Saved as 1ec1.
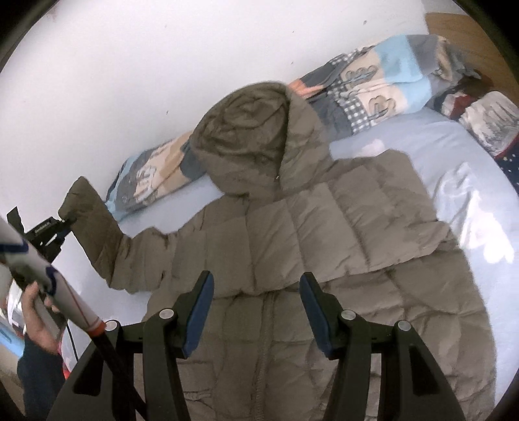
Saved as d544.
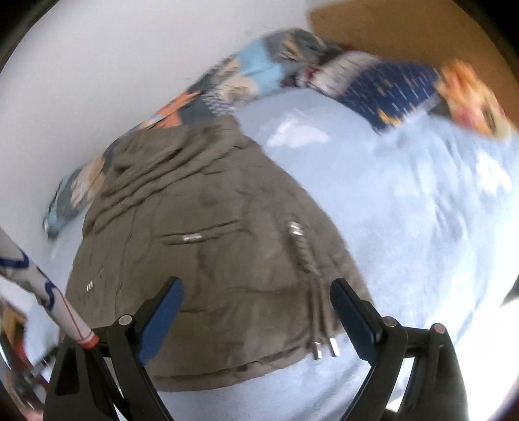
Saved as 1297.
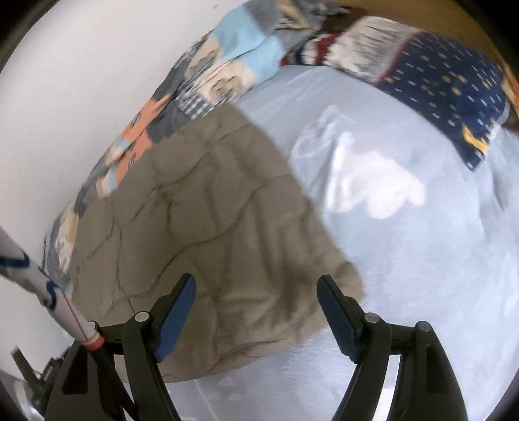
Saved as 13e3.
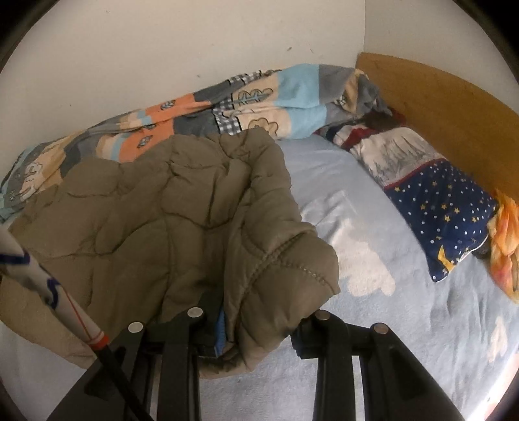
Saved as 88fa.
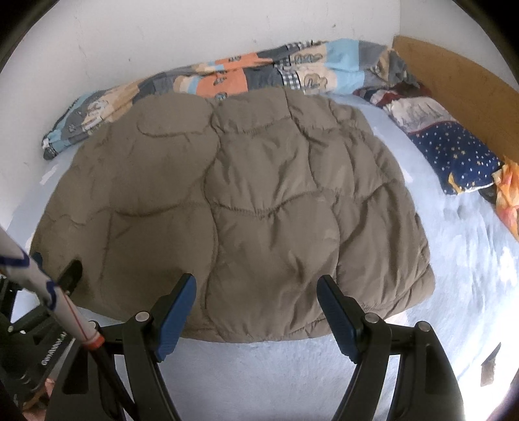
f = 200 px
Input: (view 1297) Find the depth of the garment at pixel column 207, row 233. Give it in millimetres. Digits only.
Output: 188
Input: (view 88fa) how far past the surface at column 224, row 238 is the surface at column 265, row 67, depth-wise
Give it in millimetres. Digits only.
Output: 403
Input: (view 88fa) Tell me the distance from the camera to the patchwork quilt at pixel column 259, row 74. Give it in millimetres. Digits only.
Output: 509
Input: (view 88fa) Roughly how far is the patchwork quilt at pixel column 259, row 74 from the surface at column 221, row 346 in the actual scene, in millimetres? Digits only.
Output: 685
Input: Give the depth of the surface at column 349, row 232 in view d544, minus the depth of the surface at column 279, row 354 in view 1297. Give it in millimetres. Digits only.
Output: 41
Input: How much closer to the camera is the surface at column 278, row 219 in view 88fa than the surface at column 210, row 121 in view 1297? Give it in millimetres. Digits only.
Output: 92
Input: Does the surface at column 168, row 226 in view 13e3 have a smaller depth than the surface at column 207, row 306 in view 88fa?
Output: no
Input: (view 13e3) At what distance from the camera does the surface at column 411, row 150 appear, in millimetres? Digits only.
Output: 398
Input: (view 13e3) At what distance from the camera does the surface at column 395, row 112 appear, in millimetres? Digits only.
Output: 547
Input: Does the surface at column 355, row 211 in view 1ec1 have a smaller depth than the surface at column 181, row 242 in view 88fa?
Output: no
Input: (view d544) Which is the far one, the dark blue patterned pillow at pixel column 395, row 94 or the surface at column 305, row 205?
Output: dark blue patterned pillow at pixel column 395, row 94
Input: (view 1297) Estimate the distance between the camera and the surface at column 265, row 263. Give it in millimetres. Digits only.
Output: 162
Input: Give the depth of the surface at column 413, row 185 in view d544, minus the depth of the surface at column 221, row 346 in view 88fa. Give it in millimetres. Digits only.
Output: 52
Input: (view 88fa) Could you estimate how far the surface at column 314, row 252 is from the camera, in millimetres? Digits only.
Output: 135
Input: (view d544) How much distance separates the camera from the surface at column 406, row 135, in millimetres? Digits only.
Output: 273
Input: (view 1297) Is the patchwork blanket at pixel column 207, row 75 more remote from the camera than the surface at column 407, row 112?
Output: yes
